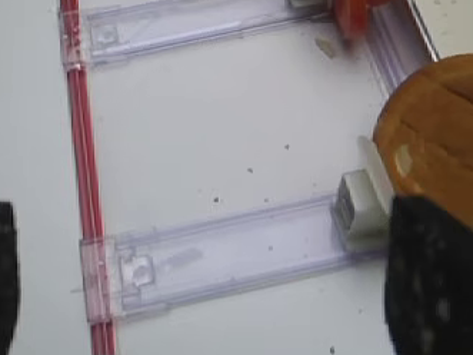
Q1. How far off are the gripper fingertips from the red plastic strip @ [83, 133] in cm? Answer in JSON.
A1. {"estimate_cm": 25.7}

